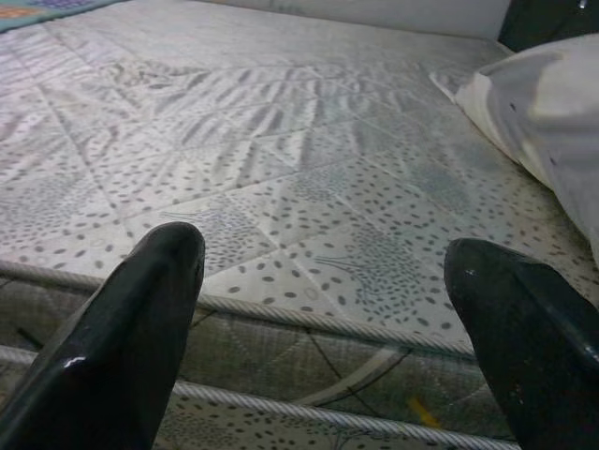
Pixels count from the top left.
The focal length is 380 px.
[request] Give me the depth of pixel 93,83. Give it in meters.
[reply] Roughly 0.611 m.
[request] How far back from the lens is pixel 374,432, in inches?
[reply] Approximately 11.5 in.
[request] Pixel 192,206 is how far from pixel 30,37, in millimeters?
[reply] Roughly 723 mm.
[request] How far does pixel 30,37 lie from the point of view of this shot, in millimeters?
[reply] Depth: 790 mm.
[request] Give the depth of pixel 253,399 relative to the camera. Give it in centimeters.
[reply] The depth is 28.2 cm.
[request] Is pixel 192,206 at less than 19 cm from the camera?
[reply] no
